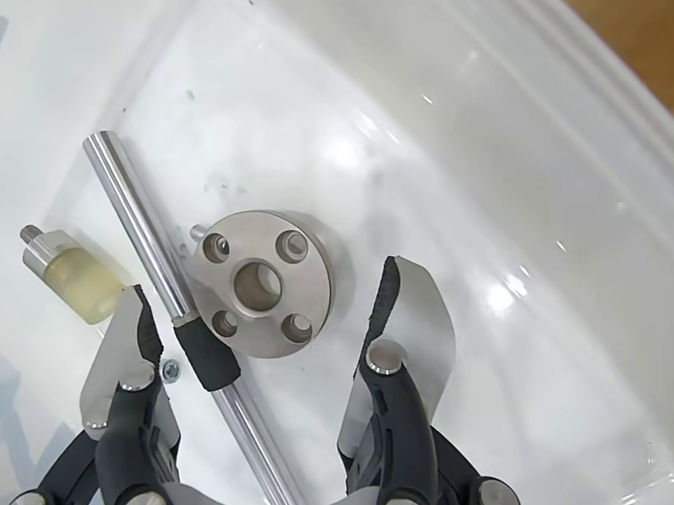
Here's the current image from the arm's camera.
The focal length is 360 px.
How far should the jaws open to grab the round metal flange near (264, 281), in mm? Approx. 59 millimetres
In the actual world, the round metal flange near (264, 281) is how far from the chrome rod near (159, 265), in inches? Approx. 2.0 inches
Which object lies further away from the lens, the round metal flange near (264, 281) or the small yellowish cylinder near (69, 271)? The small yellowish cylinder
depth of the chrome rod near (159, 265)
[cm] Approx. 16.4 centimetres
